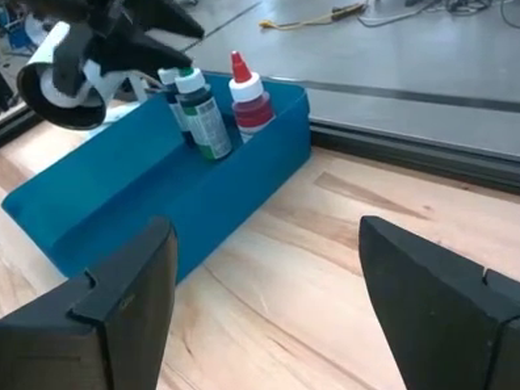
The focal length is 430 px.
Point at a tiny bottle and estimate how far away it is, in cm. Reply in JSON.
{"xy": [196, 99], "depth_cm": 41.8}
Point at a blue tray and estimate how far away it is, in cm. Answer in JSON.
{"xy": [135, 176], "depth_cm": 47.9}
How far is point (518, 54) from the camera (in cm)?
203.0
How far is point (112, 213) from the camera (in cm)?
44.3
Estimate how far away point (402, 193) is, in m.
0.338
